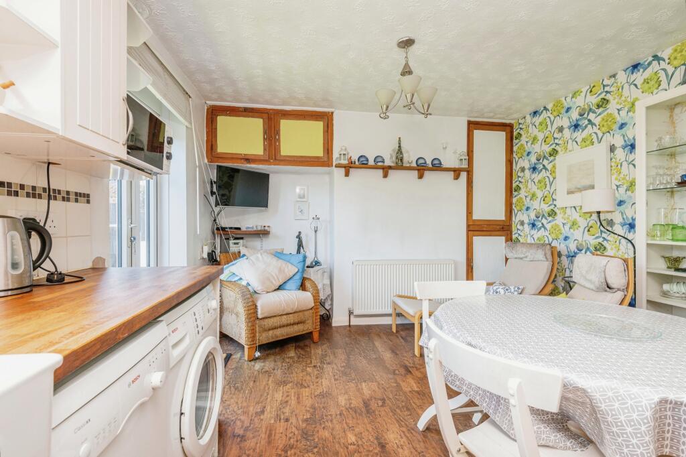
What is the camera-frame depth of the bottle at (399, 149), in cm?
342.8
